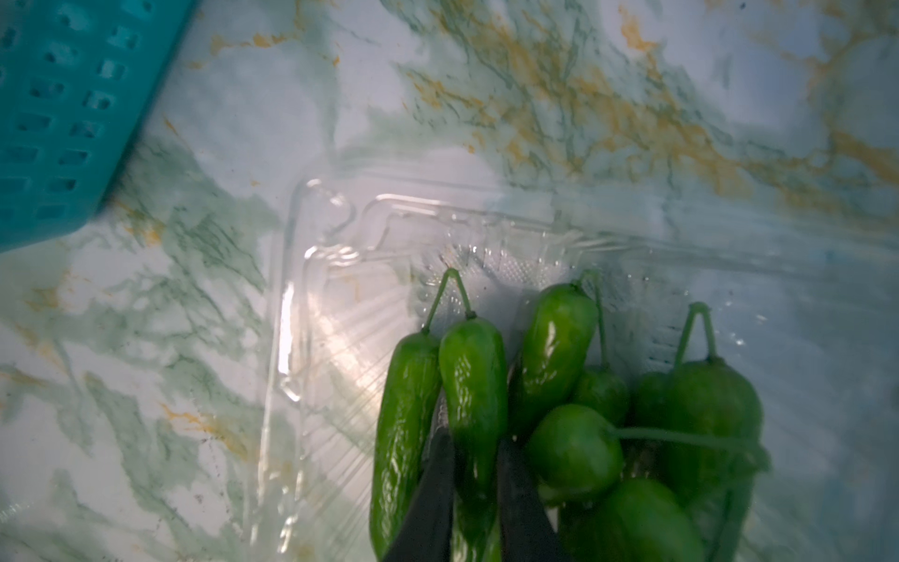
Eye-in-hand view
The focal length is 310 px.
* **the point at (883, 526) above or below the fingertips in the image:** below
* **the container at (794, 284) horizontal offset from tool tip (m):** right by 0.117
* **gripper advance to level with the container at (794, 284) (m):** 0.037
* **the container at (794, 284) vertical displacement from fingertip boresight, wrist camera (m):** up by 0.035
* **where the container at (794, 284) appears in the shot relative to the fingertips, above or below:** above
